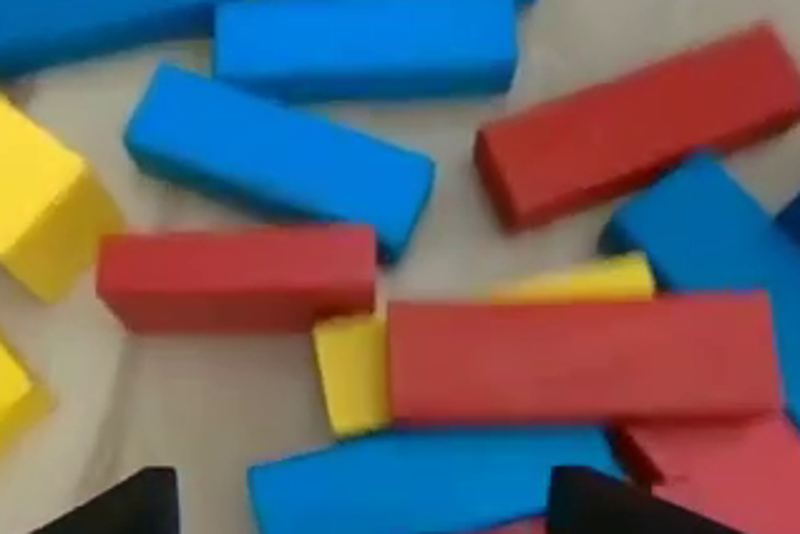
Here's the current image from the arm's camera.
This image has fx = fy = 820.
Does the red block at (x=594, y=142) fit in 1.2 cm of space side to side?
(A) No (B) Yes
A
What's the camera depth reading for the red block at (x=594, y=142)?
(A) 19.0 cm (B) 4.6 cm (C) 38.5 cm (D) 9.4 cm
A
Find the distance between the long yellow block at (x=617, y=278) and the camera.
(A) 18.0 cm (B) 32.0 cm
A
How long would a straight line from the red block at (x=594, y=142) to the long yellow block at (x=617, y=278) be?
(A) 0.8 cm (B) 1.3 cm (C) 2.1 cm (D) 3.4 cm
D
